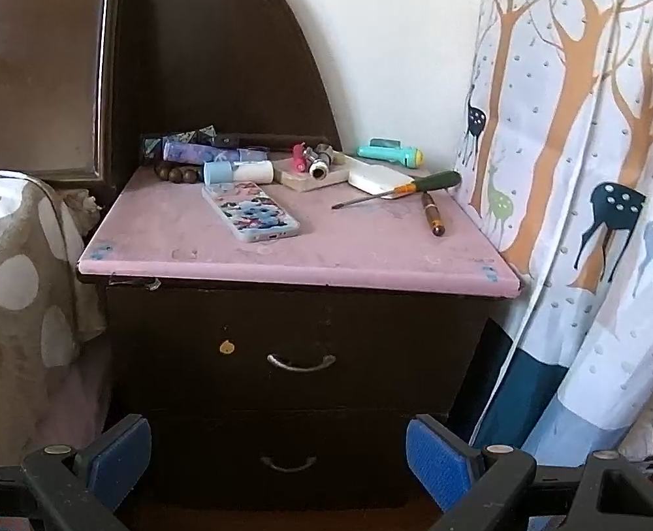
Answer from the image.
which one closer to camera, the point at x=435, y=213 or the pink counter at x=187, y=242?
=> the pink counter
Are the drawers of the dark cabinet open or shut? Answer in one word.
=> Shut
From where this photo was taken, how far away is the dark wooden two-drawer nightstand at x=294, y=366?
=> 55.6 cm
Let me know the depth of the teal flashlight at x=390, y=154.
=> 82.5 cm
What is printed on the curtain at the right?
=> It has orange-brown trees and dark, spotted long-legged animals on a white background.
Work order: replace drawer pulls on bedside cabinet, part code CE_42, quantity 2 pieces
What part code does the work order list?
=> CE_42
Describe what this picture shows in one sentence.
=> A dark wooden bedside cabinet with a pink top holds small items and tools, standing between polka-dot fabric and a printed curtain, with gripper jaws at the bottom of the view.
